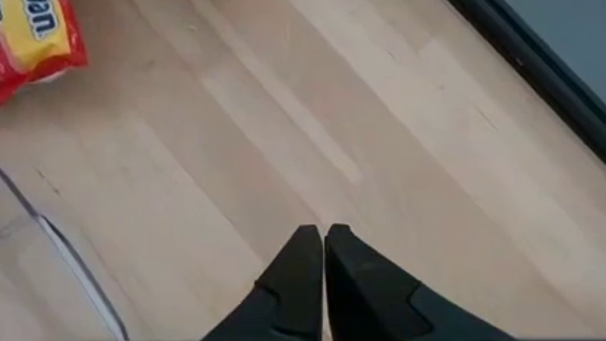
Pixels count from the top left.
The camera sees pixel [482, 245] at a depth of 33.1 cm.
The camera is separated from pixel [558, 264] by 33.5 cm.
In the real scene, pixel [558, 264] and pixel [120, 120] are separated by 32.9 cm, point to point.
